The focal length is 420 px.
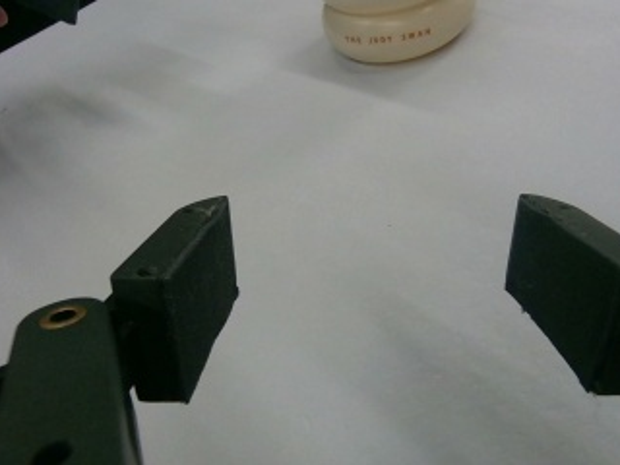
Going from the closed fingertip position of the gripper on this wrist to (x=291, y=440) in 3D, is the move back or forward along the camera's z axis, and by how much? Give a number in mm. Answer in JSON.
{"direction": "forward", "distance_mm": 30}

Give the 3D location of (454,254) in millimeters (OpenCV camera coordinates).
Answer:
(59, 9, 168)

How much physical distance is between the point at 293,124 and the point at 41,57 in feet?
1.151

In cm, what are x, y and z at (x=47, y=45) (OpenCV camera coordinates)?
(-28.1, -20.1, 47.3)

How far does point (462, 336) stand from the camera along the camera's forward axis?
14.6cm

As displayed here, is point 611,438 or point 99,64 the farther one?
point 99,64

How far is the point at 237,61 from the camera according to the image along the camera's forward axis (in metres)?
0.332

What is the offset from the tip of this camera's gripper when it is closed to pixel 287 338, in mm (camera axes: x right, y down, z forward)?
(-26, 35, 56)

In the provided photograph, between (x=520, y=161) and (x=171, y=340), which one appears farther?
(x=520, y=161)

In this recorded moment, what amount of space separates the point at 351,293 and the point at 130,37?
1.259ft

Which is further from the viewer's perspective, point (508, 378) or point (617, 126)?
point (617, 126)

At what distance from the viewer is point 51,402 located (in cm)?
5.5

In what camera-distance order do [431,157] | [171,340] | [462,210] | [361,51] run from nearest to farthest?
[171,340] < [462,210] < [431,157] < [361,51]

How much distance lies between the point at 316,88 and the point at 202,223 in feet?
0.684

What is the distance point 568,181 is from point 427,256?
71 millimetres

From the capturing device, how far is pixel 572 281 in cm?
8.0

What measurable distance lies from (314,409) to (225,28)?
0.346 m

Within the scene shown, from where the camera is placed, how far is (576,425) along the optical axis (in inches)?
4.62

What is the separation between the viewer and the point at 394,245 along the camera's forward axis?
0.180 metres

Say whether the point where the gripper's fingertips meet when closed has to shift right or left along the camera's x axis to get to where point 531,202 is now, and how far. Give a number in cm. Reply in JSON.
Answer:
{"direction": "right", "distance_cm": 3.5}

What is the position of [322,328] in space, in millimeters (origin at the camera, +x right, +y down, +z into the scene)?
(5, 37, 165)

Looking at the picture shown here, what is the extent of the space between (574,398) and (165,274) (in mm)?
124

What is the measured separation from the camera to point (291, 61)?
309mm

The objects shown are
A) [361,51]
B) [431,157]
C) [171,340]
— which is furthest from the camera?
[361,51]

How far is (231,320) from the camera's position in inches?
7.08

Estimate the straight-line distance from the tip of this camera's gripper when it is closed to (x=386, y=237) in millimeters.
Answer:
74

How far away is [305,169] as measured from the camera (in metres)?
0.228
